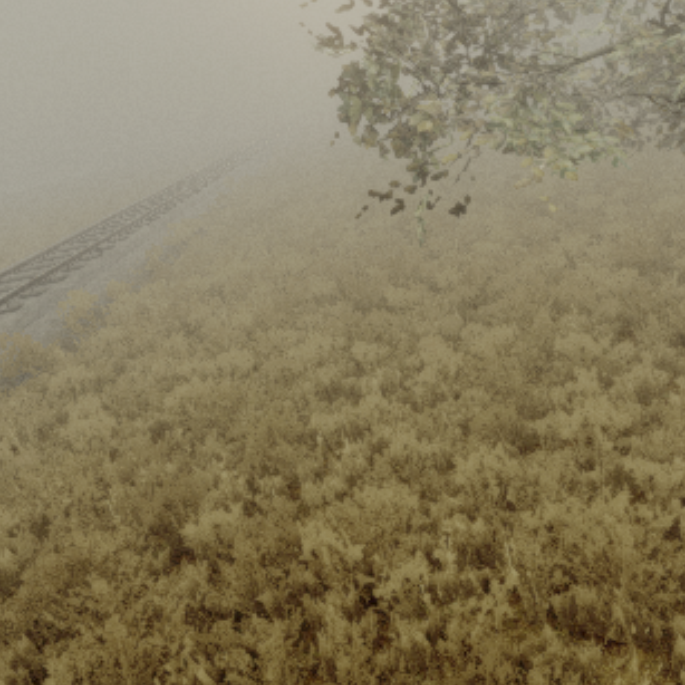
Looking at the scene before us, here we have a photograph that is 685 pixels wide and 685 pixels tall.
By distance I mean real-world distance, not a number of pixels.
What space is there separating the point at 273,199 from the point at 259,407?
713 inches

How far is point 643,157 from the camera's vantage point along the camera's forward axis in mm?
18738

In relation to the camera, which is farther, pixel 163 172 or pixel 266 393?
pixel 163 172

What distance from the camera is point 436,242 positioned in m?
13.9

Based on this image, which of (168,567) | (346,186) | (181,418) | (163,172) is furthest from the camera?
(163,172)

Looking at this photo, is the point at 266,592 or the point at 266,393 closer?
the point at 266,592

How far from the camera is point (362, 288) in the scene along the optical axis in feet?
38.2

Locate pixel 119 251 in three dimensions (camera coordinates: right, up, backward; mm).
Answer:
(-5877, 2536, -19439)

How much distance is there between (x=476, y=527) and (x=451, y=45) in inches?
274

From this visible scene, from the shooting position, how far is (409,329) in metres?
9.98

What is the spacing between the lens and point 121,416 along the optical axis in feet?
32.0

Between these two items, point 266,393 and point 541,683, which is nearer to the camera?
point 541,683

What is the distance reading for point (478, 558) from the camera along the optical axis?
5745 millimetres

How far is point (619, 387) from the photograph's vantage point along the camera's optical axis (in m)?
7.19

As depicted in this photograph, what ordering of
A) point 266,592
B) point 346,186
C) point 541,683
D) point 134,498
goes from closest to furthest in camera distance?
1. point 541,683
2. point 266,592
3. point 134,498
4. point 346,186

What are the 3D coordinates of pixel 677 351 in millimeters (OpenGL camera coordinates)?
(3898, -86, -8052)

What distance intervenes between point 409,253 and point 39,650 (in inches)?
347

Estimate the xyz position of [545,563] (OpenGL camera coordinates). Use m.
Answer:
(1.48, -1.56, -5.23)

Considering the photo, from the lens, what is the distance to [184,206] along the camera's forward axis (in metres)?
26.0

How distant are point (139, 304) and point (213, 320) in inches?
118

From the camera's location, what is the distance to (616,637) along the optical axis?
4715 millimetres
